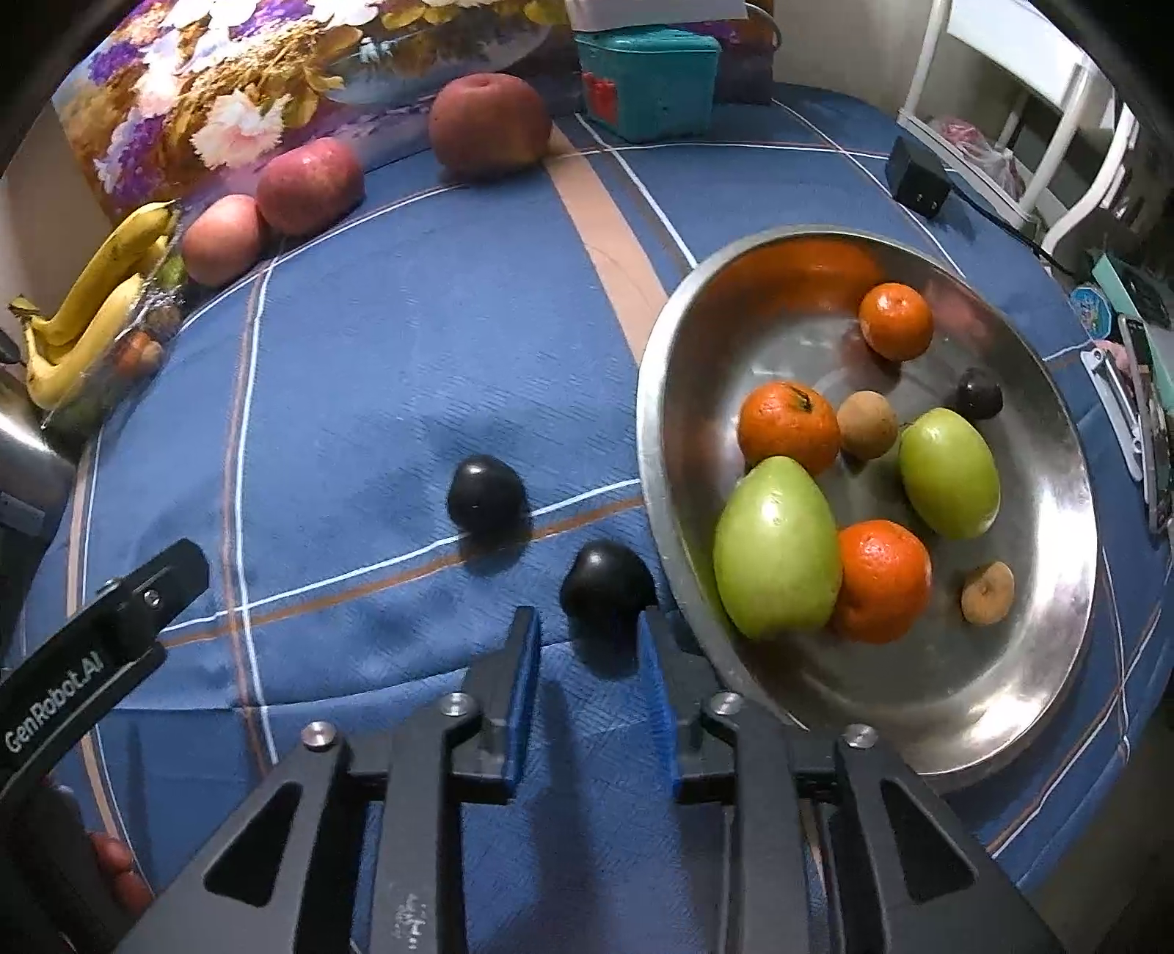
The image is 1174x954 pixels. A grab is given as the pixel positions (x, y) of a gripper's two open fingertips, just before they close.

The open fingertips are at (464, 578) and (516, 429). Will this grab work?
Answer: Yes

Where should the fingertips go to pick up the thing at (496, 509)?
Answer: [[434, 547], [542, 458]]

